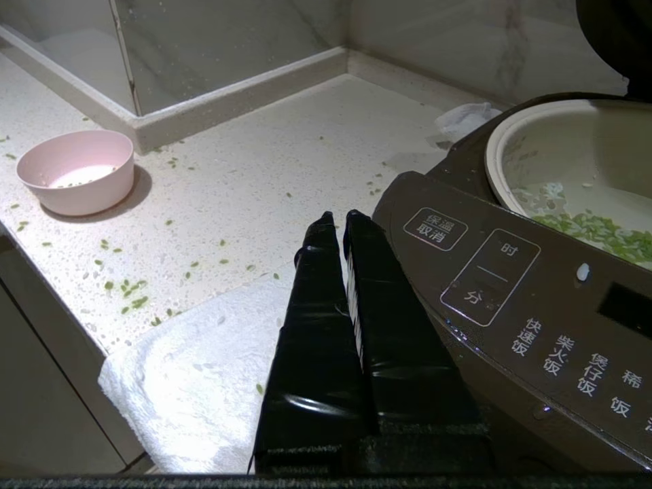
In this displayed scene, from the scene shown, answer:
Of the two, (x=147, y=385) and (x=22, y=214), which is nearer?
(x=147, y=385)

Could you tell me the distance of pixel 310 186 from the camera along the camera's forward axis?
0.45 meters

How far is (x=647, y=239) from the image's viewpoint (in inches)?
12.59

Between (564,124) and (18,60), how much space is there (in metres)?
0.79

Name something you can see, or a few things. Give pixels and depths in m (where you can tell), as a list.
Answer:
- white cloth (202, 380): 0.298 m
- rice cooker (555, 327)

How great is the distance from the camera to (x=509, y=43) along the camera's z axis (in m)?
0.58

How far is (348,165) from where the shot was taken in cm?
48.0

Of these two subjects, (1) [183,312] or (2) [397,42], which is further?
(2) [397,42]

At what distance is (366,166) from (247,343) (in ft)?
0.81

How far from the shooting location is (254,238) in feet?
1.31

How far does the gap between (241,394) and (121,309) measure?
0.13 metres

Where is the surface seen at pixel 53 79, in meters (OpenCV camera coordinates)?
(-0.397, -0.240, 0.620)

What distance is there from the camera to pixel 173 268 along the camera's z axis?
1.223ft

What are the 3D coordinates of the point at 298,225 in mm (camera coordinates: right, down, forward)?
(-26, -17, 411)

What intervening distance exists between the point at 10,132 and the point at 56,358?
326 mm

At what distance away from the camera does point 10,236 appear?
0.43 metres

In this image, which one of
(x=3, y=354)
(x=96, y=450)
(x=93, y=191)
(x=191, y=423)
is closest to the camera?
(x=191, y=423)

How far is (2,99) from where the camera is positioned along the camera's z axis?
597 mm
